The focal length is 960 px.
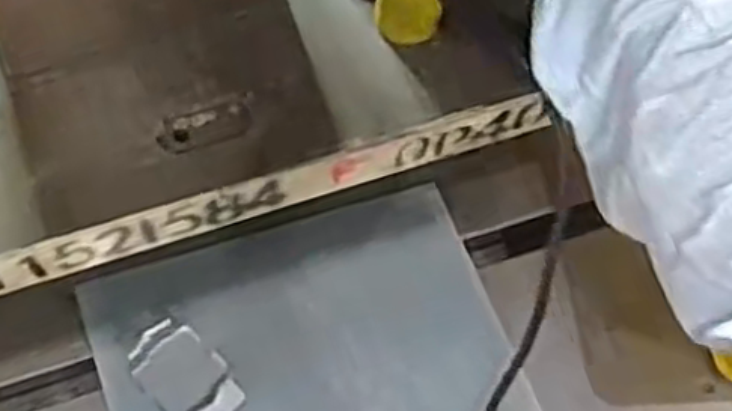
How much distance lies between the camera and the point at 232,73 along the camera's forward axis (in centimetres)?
58.8

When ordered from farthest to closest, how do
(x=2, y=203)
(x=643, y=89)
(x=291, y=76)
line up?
(x=291, y=76)
(x=2, y=203)
(x=643, y=89)

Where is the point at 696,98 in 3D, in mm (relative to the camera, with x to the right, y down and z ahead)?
(112, -37, 355)

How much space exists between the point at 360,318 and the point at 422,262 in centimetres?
6.0

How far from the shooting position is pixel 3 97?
564 millimetres

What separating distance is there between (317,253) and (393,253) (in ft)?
0.18

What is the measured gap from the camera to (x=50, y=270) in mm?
553

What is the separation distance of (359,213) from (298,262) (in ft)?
0.20

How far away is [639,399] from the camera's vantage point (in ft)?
2.17

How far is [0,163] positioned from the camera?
0.55 m

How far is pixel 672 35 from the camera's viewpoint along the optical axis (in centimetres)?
35.5

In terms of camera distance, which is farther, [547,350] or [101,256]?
[547,350]

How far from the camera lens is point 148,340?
62.6 centimetres

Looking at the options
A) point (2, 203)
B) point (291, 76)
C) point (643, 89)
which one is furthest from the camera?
point (291, 76)

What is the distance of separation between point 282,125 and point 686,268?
0.882 ft

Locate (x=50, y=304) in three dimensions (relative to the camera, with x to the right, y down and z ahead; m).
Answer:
(-0.218, 0.069, 0.642)

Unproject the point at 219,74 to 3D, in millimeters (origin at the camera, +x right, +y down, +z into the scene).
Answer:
(-90, -80, 585)

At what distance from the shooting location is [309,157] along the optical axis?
56.7 centimetres

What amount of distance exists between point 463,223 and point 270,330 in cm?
16.1

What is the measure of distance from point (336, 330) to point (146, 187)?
0.17 m

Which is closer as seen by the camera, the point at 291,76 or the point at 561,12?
the point at 561,12

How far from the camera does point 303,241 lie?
69.3 centimetres

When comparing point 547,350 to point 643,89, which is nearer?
point 643,89
